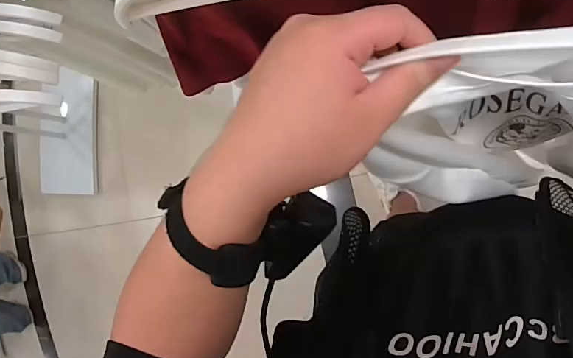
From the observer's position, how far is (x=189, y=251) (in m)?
0.264

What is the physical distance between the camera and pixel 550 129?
353mm

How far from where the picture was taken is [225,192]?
0.239m

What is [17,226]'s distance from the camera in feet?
6.381

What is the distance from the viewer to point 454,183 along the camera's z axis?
0.376m

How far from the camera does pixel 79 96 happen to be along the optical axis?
169.2 cm
